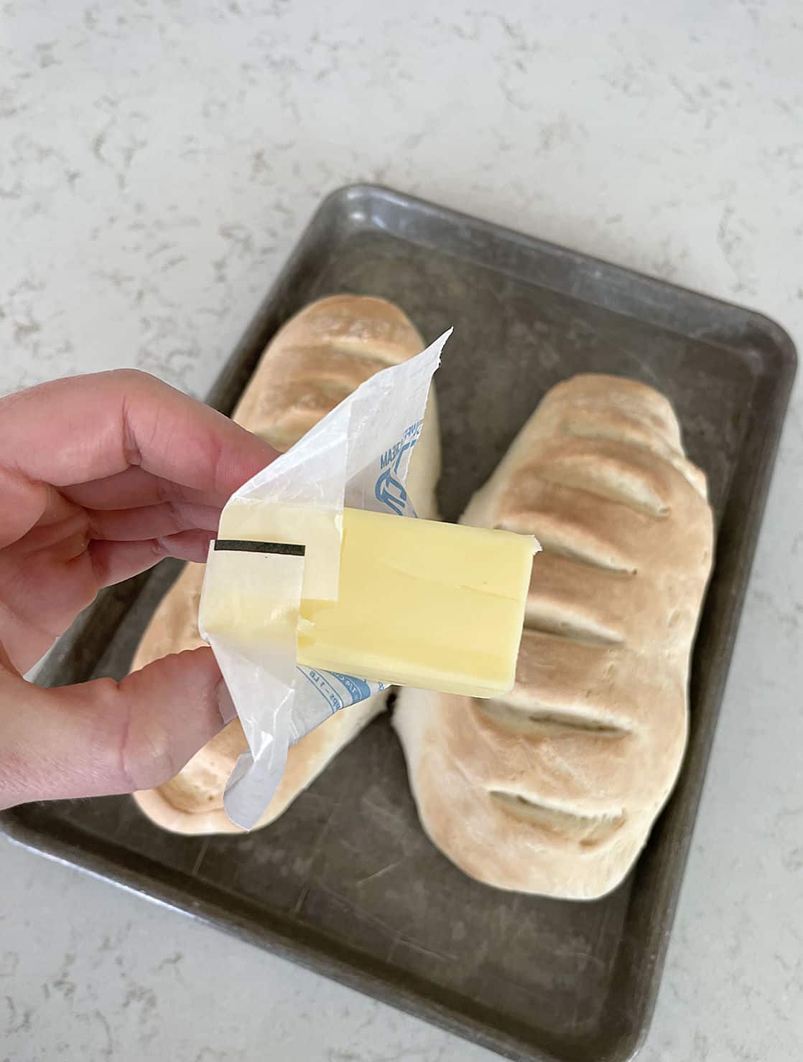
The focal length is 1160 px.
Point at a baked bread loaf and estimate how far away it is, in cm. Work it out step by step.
Position in the image: (285, 418)
Edge pixels: (205, 831), (353, 295)
Span in the image = √((353 - 205)² + (831 - 295)²) = 556 px
Physical span ≈ 23.5 cm
Distance from the camera = focal length · physical span / span in the image = 1160 · 23.5 / 556 = 49.0 cm
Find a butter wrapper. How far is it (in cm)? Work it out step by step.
Position in the image: (287, 567)
Edge pixels: (223, 805), (449, 329)
Span in the image = √((449 - 223)² + (805 - 329)²) = 527 px
Physical span ≈ 13.7 cm
Distance from the camera = focal length · physical span / span in the image = 1160 · 13.7 / 527 = 30.2 cm
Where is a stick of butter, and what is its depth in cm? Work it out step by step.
Position in the image: (383, 596)
Edge pixels: (220, 570), (523, 618)
Span in the image = √((523 - 220)² + (618 - 570)²) = 307 px
Physical span ≈ 8.4 cm
Distance from the camera = focal length · physical span / span in the image = 1160 · 8.4 / 307 = 31.7 cm
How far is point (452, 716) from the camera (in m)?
0.459
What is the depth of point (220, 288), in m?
0.594
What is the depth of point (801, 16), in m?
0.662
